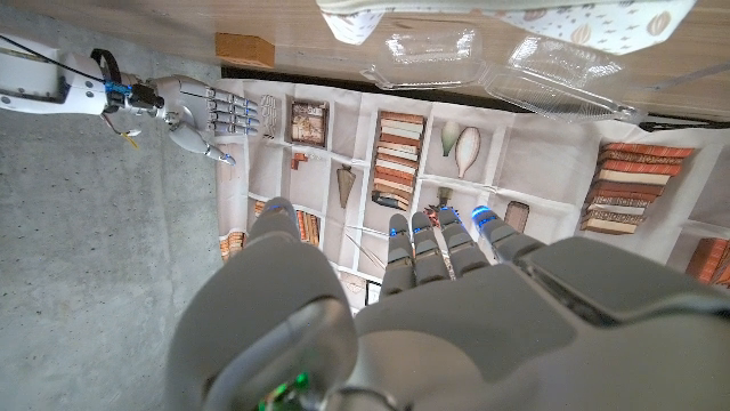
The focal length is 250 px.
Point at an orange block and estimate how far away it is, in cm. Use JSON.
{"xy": [246, 48], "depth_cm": 48.0}
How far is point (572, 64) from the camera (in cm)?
28.1
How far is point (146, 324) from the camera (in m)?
1.040
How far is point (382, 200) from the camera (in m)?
0.797
